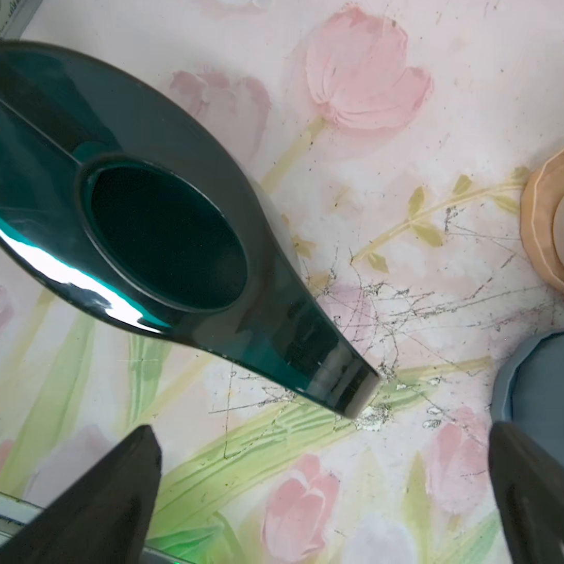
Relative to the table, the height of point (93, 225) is 14.7 cm.
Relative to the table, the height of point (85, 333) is 0.0 cm.
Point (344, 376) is 11.9 cm above the table.
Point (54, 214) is 15.1 cm above the table.
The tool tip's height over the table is 17.3 cm.
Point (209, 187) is 13.9 cm above the table.
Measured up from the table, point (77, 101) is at 15.5 cm.
